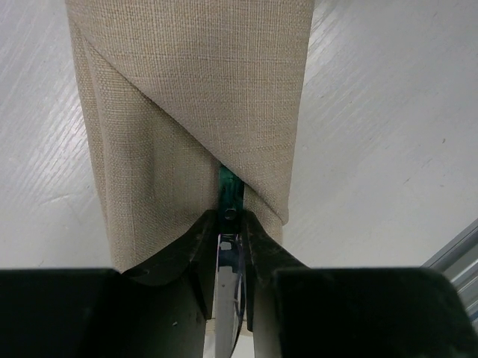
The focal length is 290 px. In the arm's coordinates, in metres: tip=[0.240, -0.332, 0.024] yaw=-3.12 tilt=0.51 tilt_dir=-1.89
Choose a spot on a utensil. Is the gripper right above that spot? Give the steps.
Utensil: pixel (228, 186)
Where the gripper would land: (229, 214)
Error right in the image ≈ -0.002 m
Error up in the image ≈ 0.020 m
Image right, in the arm's axes = (cos(yaw), sin(yaw)) = (cos(-3.12), sin(-3.12)) = (-1.000, -0.022)
Image up, in the arm's axes = (-sin(yaw), cos(yaw)) = (0.022, -1.000)
Move = error right · image right + error up · image up = -0.002 · (-1.000, -0.022) + 0.020 · (0.022, -1.000) = (0.002, -0.020) m
New position = tip + move = (0.240, -0.332) + (0.002, -0.020) = (0.242, -0.352) m
Distance to move = √(0.002² + (-0.020)²) = 0.02010 m
Lined up (within 0.02 m)? 0.02010 ≥ 0.02, so no
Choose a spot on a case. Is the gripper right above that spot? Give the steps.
Case: pixel (193, 89)
Where the gripper would land: (229, 214)
Error right in the image ≈ -0.015 m
Error up in the image ≈ 0.064 m
Image right, in the arm's axes = (cos(yaw), sin(yaw)) = (cos(-3.12), sin(-3.12)) = (-1.000, -0.022)
Image up, in the arm's axes = (-sin(yaw), cos(yaw)) = (0.022, -1.000)
Move = error right · image right + error up · image up = -0.015 · (-1.000, -0.022) + 0.064 · (0.022, -1.000) = (0.016, -0.064) m
New position = tip + move = (0.240, -0.332) + (0.016, -0.064) = (0.256, -0.396) m
Distance to move = √(0.016² + (-0.064)²) = 0.066 m
Lined up (within 0.02 m)? 0.066 ≥ 0.02, so no
